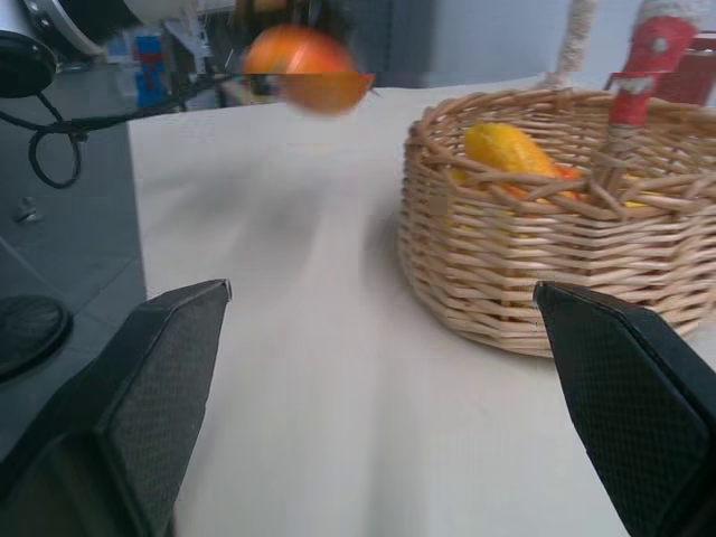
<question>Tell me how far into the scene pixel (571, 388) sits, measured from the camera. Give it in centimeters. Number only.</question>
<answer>8.7</answer>
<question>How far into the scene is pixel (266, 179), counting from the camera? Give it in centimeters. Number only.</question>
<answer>46.2</answer>
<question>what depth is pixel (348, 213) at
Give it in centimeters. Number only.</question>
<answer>39.6</answer>
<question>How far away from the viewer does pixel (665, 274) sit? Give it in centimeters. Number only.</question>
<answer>20.2</answer>
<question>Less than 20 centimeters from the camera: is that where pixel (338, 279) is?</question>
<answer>No.</answer>
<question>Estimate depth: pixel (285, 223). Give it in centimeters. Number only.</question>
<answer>38.5</answer>
